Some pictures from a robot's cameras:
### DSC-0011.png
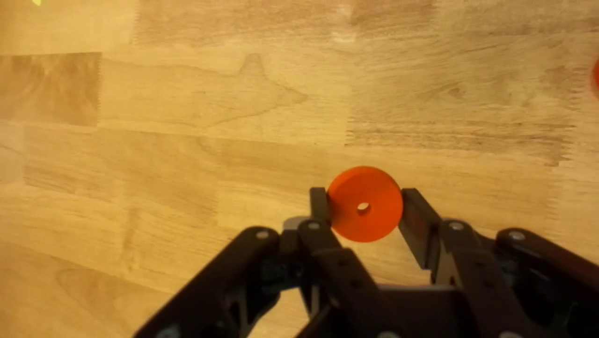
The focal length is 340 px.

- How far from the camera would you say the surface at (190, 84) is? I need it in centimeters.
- 31.0 centimetres, roughly.
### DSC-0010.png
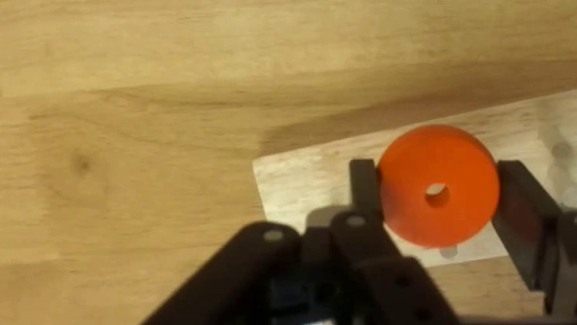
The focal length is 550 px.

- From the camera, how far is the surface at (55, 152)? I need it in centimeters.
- 25.7 centimetres from the camera.
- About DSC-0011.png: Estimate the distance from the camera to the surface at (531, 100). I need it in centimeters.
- It's roughly 20.7 centimetres from the lens.
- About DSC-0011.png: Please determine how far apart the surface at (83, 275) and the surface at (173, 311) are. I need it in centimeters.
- The distance is about 37.8 centimetres.
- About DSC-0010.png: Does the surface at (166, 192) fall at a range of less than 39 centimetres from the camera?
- Yep.
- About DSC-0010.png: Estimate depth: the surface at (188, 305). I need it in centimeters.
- It's 10.0 centimetres away.
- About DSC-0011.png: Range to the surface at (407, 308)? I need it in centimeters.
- About 8.8 centimetres from the camera.
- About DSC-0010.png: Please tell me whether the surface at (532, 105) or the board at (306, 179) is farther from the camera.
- The board at (306, 179), it's more distant.
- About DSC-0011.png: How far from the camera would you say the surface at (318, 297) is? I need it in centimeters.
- Somewhere near 10.4 centimetres.
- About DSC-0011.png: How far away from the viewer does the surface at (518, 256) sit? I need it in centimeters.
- 11.2 centimetres from the camera.
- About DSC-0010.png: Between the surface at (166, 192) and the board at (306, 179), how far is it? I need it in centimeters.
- Estimated: 6.8 centimetres.
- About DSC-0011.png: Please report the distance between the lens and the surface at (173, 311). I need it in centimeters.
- It's roughly 8.5 centimetres from the lens.
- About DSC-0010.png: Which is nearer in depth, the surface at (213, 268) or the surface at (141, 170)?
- The surface at (213, 268) is closer.
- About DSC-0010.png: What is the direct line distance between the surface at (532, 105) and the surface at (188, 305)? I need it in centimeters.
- Looks like 13.6 centimetres.
